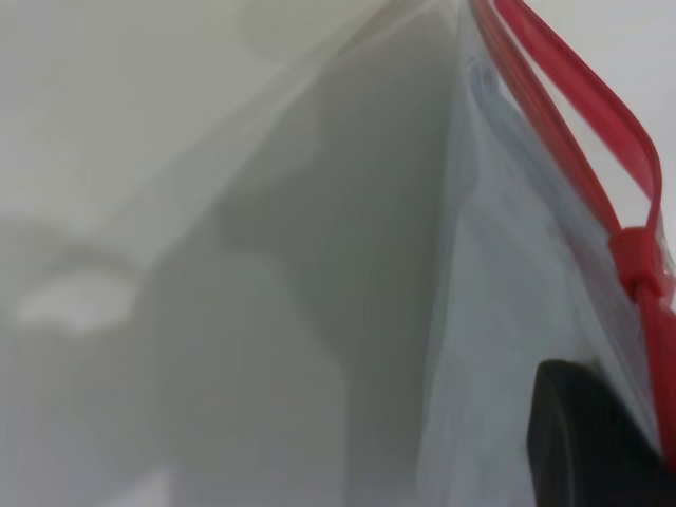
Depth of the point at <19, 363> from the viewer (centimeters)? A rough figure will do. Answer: approximately 24 cm
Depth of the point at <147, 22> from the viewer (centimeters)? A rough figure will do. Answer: approximately 28 cm
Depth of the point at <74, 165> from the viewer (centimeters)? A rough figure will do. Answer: approximately 25 cm
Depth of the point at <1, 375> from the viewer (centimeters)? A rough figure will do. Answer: approximately 24 cm
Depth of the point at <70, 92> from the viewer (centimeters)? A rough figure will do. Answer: approximately 26 cm
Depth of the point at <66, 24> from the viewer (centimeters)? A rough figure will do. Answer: approximately 26 cm
